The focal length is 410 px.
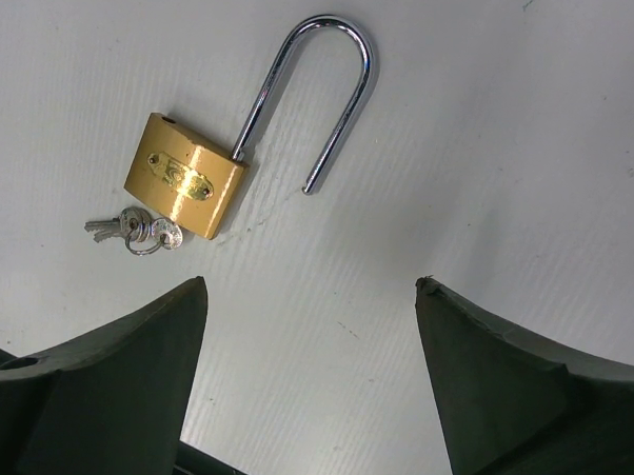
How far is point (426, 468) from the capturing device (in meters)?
0.236

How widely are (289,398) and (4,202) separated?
219 millimetres

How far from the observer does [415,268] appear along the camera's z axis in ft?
0.680

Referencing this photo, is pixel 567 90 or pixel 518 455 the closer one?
pixel 518 455

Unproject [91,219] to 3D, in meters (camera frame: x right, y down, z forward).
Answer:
(-0.137, -0.011, 0.247)

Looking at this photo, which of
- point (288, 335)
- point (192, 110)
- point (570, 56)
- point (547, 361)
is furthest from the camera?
point (288, 335)

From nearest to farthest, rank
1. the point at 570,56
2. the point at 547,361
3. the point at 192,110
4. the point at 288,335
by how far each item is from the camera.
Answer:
the point at 547,361
the point at 570,56
the point at 192,110
the point at 288,335

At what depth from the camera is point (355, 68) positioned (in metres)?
0.190

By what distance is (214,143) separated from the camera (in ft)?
0.700

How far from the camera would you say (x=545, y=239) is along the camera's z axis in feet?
0.622

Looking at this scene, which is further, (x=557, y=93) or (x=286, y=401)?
(x=286, y=401)

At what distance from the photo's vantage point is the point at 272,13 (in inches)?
7.59

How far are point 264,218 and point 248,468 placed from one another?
0.170m

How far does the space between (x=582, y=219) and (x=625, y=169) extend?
0.086ft

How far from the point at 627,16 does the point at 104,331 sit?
21.4 cm

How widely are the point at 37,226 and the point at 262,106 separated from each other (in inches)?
6.75

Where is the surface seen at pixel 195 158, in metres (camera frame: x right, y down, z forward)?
(-0.060, -0.039, 0.203)

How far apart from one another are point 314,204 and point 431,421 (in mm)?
137

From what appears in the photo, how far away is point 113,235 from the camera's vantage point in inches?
9.60

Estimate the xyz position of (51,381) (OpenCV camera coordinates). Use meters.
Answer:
(-0.040, 0.022, 0.061)

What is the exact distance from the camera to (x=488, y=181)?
189 millimetres

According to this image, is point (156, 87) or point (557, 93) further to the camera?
point (156, 87)

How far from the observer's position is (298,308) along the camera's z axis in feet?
0.750
